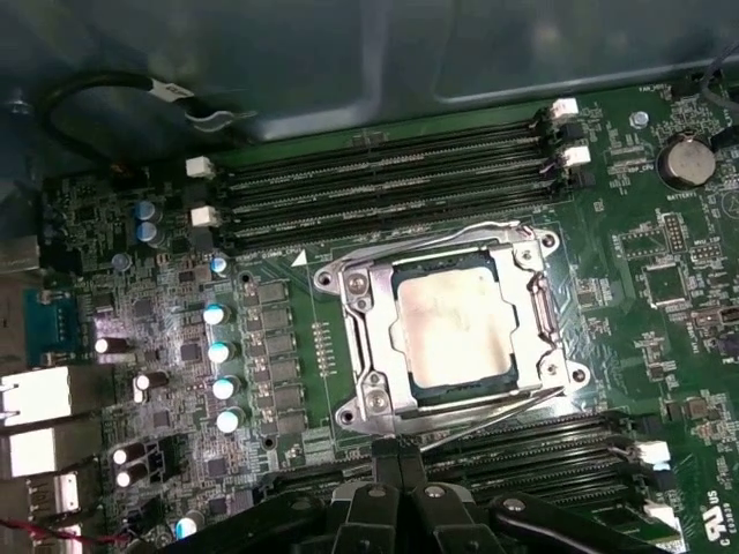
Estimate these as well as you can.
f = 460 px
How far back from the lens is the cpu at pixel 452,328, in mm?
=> Approximately 178 mm.
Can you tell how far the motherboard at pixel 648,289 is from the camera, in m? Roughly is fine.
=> Approximately 0.19 m.
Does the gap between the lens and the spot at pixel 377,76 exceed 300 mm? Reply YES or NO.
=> NO.
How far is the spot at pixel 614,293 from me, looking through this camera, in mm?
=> Approximately 189 mm.
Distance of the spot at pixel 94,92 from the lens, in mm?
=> Approximately 143 mm.
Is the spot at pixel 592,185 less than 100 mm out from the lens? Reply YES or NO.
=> NO.
